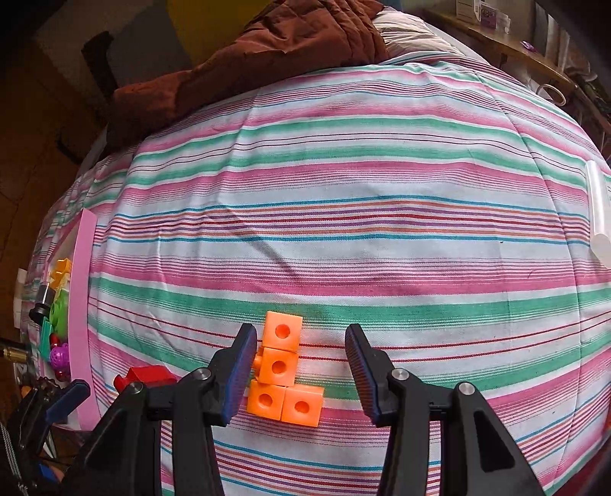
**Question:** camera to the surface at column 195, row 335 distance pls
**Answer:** 153 mm

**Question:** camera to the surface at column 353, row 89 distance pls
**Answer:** 209 mm

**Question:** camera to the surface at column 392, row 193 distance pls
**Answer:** 156 mm

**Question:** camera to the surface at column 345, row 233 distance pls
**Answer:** 157 mm

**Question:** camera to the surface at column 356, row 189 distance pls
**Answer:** 166 mm

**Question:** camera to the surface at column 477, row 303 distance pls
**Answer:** 118 mm

